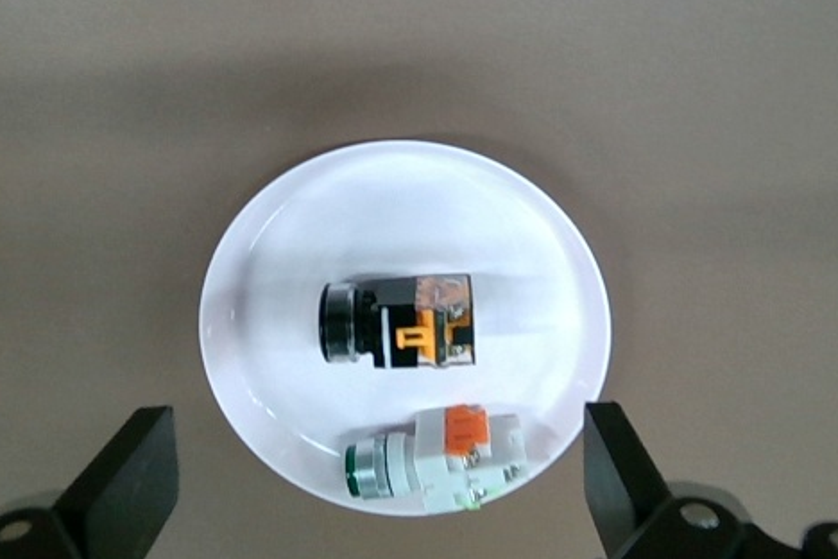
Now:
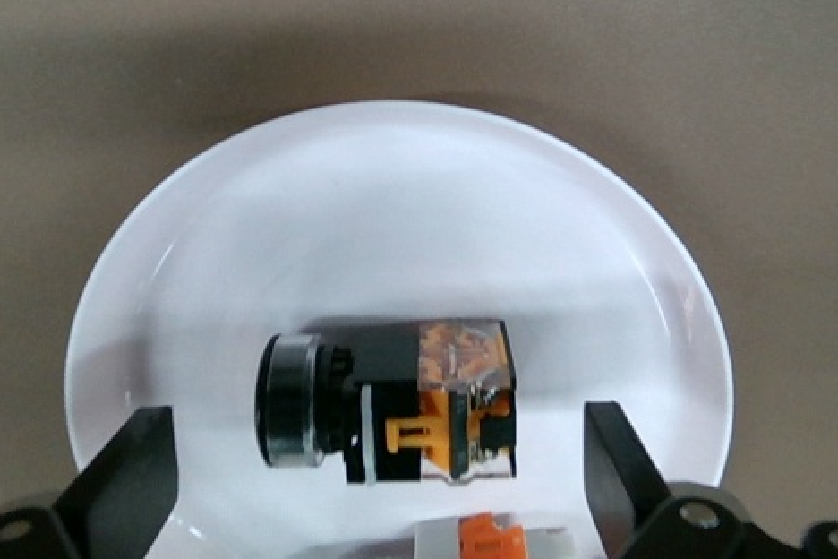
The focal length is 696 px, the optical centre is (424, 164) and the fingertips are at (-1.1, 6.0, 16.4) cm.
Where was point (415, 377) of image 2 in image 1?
[413, 303]
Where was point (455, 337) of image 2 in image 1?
[439, 284]
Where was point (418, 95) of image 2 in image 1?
[415, 136]
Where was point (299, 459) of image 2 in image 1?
[346, 357]
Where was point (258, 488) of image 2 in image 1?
[318, 378]
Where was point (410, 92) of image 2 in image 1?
[411, 131]
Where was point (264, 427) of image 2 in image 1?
[324, 336]
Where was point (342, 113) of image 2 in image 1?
[369, 148]
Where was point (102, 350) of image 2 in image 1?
[221, 294]
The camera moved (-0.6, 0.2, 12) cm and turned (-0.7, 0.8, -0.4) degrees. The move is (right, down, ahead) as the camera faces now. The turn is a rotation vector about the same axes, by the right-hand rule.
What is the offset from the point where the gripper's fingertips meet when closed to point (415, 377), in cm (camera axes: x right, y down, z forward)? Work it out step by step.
In image 1: (413, 303)
Lens distortion: small
Without the rotation = (413, 303) rotated by (0.7, -0.8, 0.4) degrees = (402, 294)
Disparity in y = 294 - 377 = -83 px
Pixels from centre = 294 - 164 = 130 px
Depth = (focal length × move down - pixels from centre × move ahead) / disparity = (696 × 0.2 - 130 × 12) / (-83) = (139.2 - 1560) / (-83) = -1420.8 / (-83) = 17.1 cm
Right of the camera = (x - centre x) × depth / focal length = (415 - 424) × 17.1 / 696 = -0.2 cm
Down from the camera = (y - centre y) × depth / focal length = (377 - 164) × 17.1 / 696 = 5.2 cm
Offset = (right, down, depth) - fingertips = (-0.2, 5.2, 17.1) - (-1.1, 6.0, 16.4) = (0.9, -0.8, 0.7) cm
Between the fingers? maybe
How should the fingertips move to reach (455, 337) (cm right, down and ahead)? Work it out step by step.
In image 1: (439, 284)
Lens distortion: small
Without the rotation = (439, 284) rotated by (0.7, -0.8, 0.4) degrees = (428, 275)
Disparity in y = 275 - 337 = -62 px
Pixels from centre = 275 - 164 = 111 px
Depth = (focal length × move down - pixels from centre × move ahead) / disparity = (696 × 0.2 - 111 × 12) / (-62) = (139.2 - 1332) / (-62) = -1192.8 / (-62) = 19.2 cm
Right of the camera = (x - centre x) × depth / focal length = (455 - 424) × 19.2 / 696 = 0.9 cm
Down from the camera = (y - centre y) × depth / focal length = (337 - 164) × 19.2 / 696 = 4.8 cm
Offset = (right, down, depth) - fingertips = (0.9, 4.8, 19.2) - (-1.1, 6.0, 16.4) = (2.0, -1.2, 2.8) cm
Between the fingers? no
